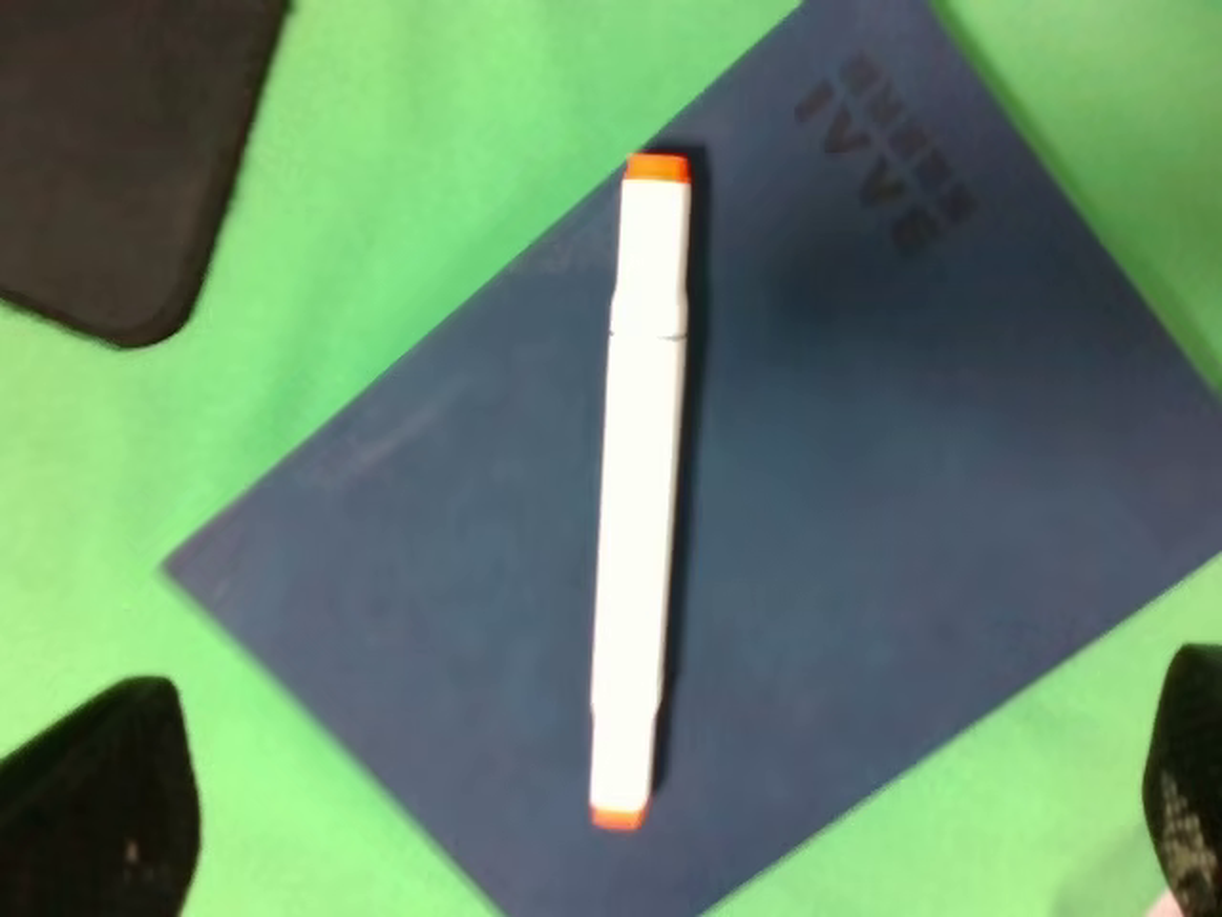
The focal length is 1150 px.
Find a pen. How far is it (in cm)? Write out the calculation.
Position in the image: (646, 342)
Edge pixels: (617, 830), (658, 155)
Size in the image = √((658 - 617)² + (830 - 155)²) = 676 px
Actual size ≈ 15.9 cm
Distance from the camera = focal length · actual size / size in the image = 1150 · 15.9 / 676 = 27.0 cm
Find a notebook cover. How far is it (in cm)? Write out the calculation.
Position in the image: (951, 459)
Edge pixels: (405, 806), (1077, 218)
Size in the image = √((1077 - 405)² + (806 - 218)²) = 893 px
Actual size ≈ 21.7 cm
Distance from the camera = focal length · actual size / size in the image = 1150 · 21.7 / 893 = 27.9 cm
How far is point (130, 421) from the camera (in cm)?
29.3
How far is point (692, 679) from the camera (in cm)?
28.8
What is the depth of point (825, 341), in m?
0.267
